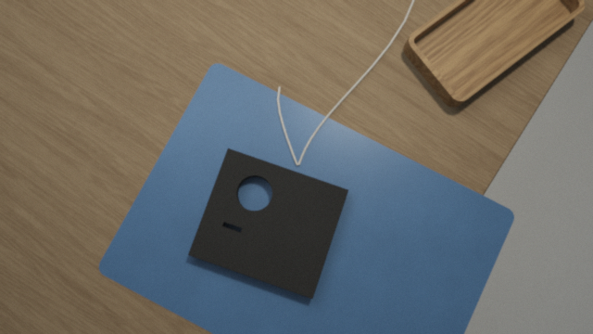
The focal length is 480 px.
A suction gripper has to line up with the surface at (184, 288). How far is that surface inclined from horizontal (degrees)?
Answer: 0 degrees
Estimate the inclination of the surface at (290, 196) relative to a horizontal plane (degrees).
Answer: 0 degrees
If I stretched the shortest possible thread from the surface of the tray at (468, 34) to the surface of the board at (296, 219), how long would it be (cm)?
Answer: 17.3 centimetres
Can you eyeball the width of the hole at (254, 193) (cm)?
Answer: 4.3 centimetres
